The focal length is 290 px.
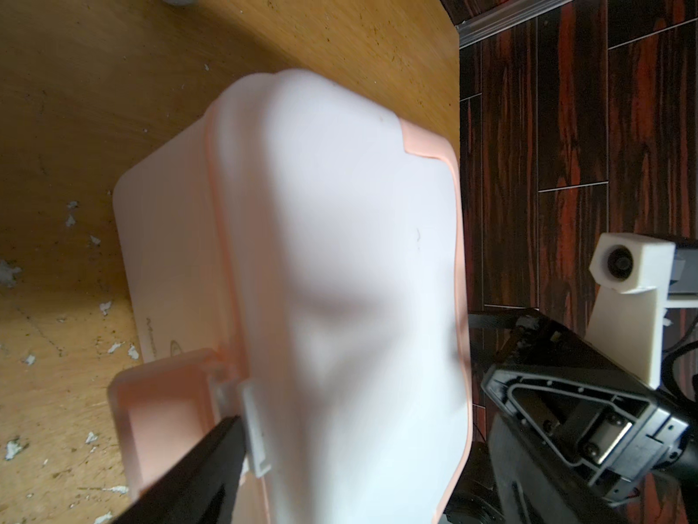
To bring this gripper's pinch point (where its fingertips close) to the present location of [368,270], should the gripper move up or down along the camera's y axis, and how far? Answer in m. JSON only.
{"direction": "up", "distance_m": 0.049}

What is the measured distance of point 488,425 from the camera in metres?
0.655

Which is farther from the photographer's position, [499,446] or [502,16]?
[502,16]

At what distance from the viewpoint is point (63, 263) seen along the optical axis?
16.2 centimetres

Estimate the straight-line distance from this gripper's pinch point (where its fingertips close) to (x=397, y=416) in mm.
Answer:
30

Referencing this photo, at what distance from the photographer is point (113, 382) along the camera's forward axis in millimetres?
92

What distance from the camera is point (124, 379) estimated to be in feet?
0.300

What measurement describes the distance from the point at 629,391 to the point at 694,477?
97 millimetres

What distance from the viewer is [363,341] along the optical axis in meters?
0.102

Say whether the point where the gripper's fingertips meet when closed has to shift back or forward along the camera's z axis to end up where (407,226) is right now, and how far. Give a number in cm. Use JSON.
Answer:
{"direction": "forward", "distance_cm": 2.9}

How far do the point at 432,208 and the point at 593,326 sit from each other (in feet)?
0.486

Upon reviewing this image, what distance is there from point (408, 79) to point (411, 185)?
0.414 metres

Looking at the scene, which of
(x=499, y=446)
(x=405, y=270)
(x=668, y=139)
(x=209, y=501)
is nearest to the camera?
(x=209, y=501)

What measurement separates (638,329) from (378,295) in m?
0.167

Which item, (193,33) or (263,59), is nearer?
(193,33)

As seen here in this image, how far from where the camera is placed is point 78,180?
6.55 inches

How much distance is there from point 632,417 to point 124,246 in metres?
0.288

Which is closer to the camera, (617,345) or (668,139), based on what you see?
(617,345)

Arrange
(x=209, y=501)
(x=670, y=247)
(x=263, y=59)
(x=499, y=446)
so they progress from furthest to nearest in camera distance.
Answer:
(x=263, y=59)
(x=670, y=247)
(x=499, y=446)
(x=209, y=501)

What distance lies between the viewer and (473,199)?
66.4cm

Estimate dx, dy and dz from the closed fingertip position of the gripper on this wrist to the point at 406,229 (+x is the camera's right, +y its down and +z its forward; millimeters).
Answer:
(20, -64, 29)

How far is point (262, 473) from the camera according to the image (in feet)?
0.283

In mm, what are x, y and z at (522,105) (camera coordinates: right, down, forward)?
(365, -307, 601)

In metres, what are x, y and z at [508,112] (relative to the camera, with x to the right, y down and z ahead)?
(0.343, -0.301, 0.618)

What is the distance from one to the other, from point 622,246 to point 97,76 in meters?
0.312

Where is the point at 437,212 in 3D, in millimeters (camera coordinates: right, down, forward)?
(45, -23, 147)

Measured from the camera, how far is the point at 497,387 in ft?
0.563
